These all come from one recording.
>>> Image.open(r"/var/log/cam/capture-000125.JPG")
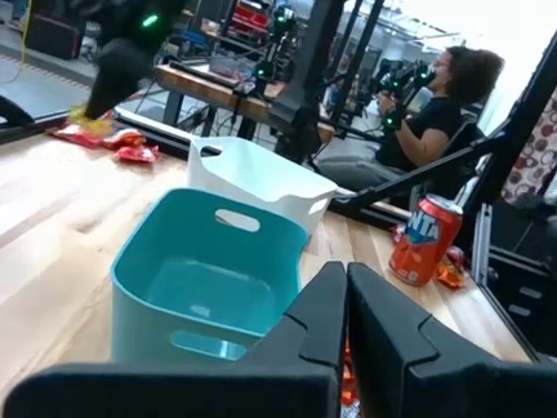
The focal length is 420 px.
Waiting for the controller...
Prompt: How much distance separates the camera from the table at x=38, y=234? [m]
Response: about 0.42 m

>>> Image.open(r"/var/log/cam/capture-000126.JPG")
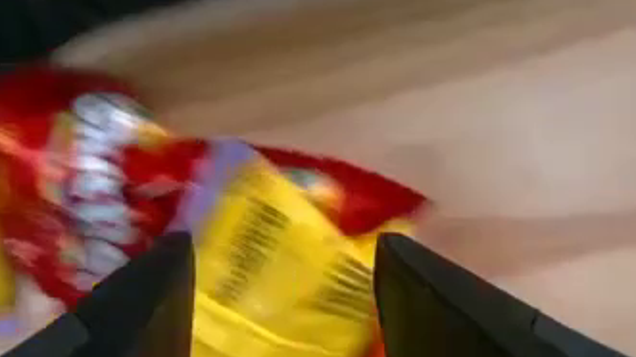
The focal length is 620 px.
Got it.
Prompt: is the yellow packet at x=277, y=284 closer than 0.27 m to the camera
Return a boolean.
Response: true

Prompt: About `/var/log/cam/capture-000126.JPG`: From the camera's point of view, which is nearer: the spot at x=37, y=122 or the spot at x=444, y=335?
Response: the spot at x=444, y=335

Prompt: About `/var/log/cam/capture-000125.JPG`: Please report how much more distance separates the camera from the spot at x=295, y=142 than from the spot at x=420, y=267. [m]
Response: about 0.16 m

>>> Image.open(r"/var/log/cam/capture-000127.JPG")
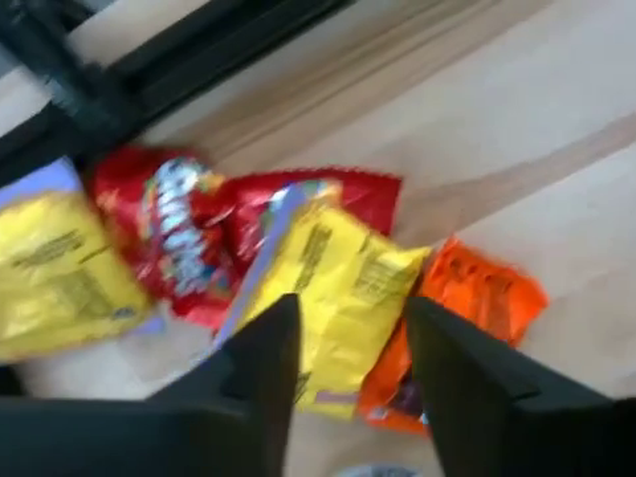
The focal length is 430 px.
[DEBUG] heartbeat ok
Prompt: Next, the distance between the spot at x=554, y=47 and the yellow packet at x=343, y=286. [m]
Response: about 0.11 m

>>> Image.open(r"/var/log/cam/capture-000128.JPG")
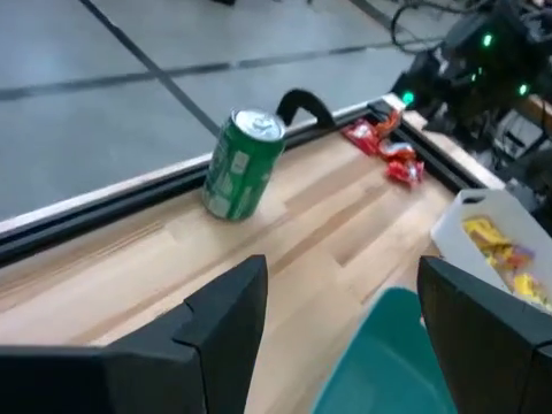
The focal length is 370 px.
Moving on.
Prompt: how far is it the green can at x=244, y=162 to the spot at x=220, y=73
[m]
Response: about 2.20 m

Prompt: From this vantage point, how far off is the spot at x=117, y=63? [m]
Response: about 2.07 m

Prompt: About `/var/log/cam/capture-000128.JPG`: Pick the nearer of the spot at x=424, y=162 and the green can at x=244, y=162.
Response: the green can at x=244, y=162

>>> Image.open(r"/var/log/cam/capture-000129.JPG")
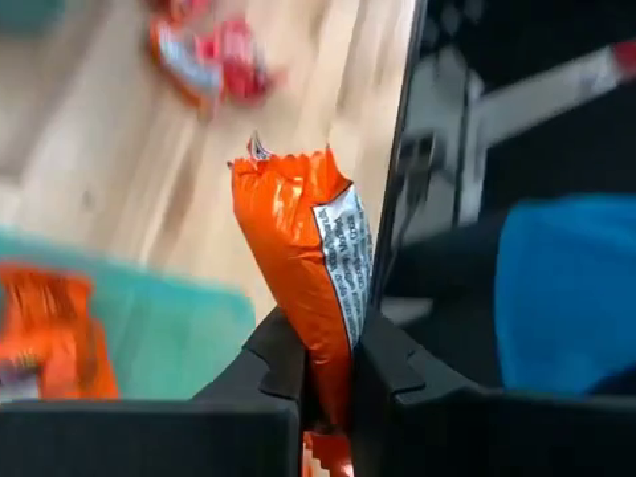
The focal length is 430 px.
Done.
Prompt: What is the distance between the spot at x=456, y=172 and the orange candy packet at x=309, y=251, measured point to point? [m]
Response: about 2.45 m

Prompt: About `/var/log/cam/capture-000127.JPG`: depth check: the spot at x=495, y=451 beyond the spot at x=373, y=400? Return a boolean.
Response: false

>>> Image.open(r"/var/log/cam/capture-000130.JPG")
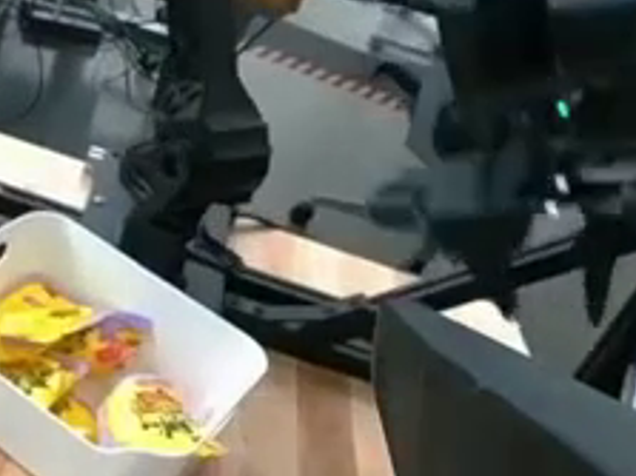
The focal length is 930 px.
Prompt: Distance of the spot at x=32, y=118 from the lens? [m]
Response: about 2.40 m

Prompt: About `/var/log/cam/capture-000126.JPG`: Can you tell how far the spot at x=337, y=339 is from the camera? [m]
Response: about 0.14 m

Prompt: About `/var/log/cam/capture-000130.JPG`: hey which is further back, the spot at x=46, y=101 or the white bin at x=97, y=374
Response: the spot at x=46, y=101

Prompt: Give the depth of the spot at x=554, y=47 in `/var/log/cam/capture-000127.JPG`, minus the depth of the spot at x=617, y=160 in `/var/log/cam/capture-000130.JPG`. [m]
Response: -0.40 m

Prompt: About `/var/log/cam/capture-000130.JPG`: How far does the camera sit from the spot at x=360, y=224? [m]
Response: about 2.80 m

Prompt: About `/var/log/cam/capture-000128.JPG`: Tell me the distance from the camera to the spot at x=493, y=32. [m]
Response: about 0.40 m

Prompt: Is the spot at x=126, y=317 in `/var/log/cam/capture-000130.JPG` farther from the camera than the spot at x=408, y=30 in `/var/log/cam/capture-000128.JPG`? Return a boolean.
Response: false

